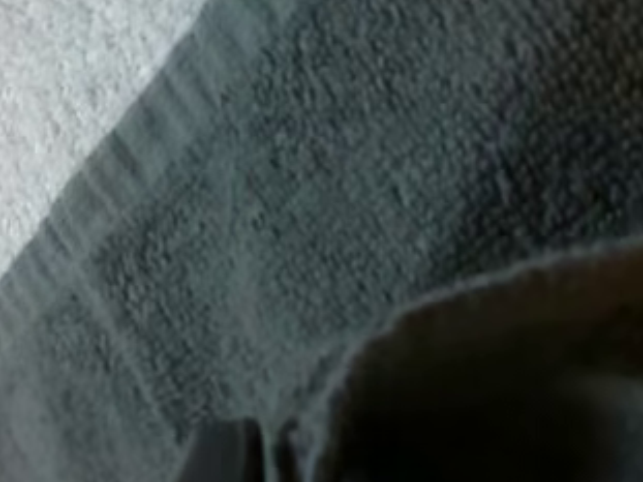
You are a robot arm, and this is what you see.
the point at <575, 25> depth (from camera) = 13.1 centimeters
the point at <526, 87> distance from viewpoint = 13.6 centimeters
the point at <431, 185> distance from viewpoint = 14.9 centimeters
